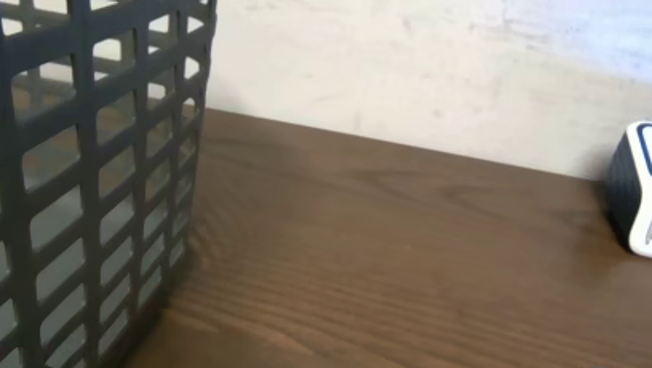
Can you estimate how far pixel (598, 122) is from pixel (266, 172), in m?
About 0.362 meters.
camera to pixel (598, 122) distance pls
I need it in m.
0.569 meters from the camera.
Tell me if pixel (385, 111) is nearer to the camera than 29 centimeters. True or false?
false
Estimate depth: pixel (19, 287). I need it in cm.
I'd say 15.7 centimeters.
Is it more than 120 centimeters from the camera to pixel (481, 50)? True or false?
false
